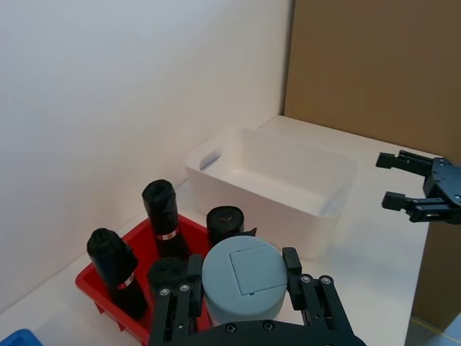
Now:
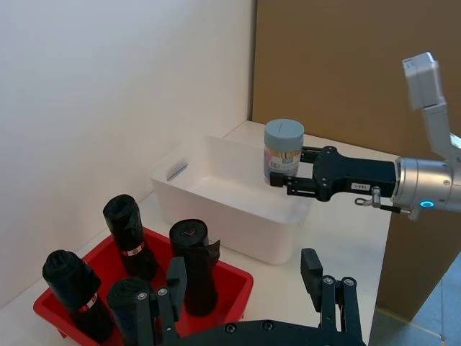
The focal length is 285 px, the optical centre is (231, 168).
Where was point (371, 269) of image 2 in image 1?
[408, 271]
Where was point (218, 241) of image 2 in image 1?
[255, 229]
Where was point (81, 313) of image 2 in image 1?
[119, 291]
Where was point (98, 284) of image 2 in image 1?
[135, 264]
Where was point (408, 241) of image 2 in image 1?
[447, 246]
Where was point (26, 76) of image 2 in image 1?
[76, 62]
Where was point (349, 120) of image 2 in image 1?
[388, 117]
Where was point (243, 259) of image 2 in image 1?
hidden
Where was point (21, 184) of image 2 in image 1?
[67, 165]
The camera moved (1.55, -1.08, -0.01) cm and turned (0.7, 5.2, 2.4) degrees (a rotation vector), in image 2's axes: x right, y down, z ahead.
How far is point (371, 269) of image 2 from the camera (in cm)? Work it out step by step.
In image 1: (408, 271)
Lens distortion: small
With the camera's turn undone = (408, 271) rotated by (-0.7, -5.2, -2.4) degrees = (379, 263)
Shift in x = 379 - 371 = 8 px, too small to triangulate
Depth ≈ 49.7 cm
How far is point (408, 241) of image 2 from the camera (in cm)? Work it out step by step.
In image 1: (447, 246)
Lens distortion: small
With the camera's turn undone = (447, 246) rotated by (-0.7, -5.2, -2.4) degrees = (412, 237)
Shift in x = 412 - 408 = 4 px, too small to triangulate
Depth ≈ 92.0 cm
